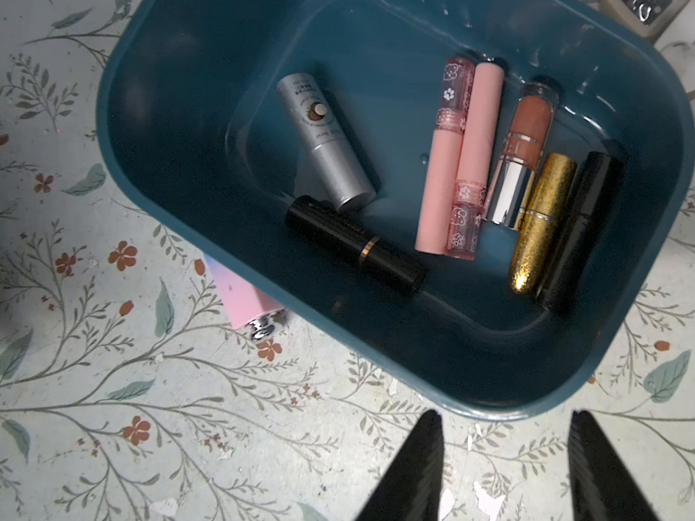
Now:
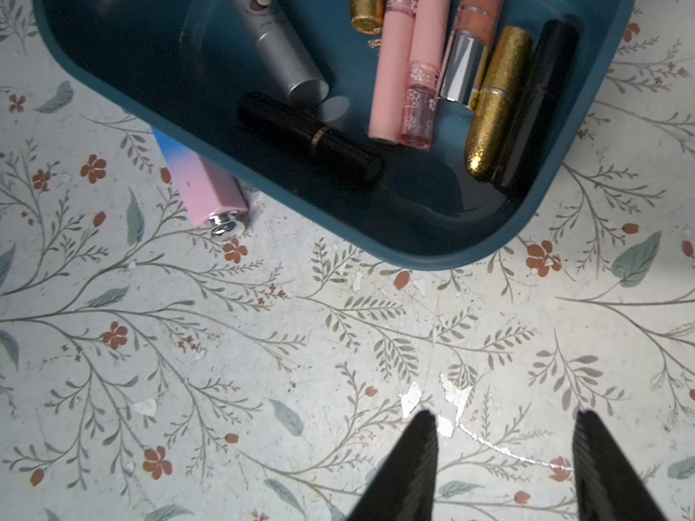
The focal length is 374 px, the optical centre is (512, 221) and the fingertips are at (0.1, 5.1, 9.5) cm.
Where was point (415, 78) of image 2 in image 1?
[463, 196]
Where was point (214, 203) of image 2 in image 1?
[256, 308]
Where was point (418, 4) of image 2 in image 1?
[466, 123]
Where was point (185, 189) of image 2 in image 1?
[224, 290]
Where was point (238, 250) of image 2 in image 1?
[272, 347]
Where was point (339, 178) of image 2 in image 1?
[385, 288]
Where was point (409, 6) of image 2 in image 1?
[458, 124]
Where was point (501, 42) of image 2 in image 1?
[548, 168]
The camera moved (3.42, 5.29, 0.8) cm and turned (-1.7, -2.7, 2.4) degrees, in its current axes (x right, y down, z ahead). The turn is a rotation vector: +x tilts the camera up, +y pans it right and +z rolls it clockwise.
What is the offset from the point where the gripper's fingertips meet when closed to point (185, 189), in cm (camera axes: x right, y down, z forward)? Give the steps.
Match in image 1: (224, 290)
Lens distortion: small
With the camera's turn undone = (224, 290) rotated by (1.7, 2.7, -2.4) degrees = (255, 288)
Parallax in y = 288 - 189 = 99 px
Pixels from centre = 288 - 221 = 67 px
Depth = (focal length * move down - pixels from centre * move ahead) / parallax = (374 * 5.29 - 67 * 0.8) / 99 = (1978.46 - 53.6) / 99 = 1924.86 / 99 = 19.4 cm
Right of the camera ~ -16.9 cm
Down from the camera ~ -1.5 cm
From the fingertips = (right, down, depth) - fingertips = (-16.9, -1.5, 19.4) - (0.1, 5.1, 9.5) = (-17.0, -6.6, 9.9) cm
Between the fingers? no
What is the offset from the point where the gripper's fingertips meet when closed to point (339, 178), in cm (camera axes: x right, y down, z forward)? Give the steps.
Match in image 1: (385, 288)
Lens distortion: small, but non-square pixels can throw off triangulation
Depth ~ 20.4 cm
Right of the camera = (x - centre x) * depth / focal length = (339 - 512) * 20.4 / 374 = -9.4 cm
Down from the camera = (y - centre y) * depth / focal length = (178 - 221) * 20.4 / 374 = -2.3 cm
From the fingertips = (right, down, depth) - fingertips = (-9.4, -2.3, 20.4) - (0.1, 5.1, 9.5) = (-9.5, -7.4, 10.9) cm
Between the fingers? no
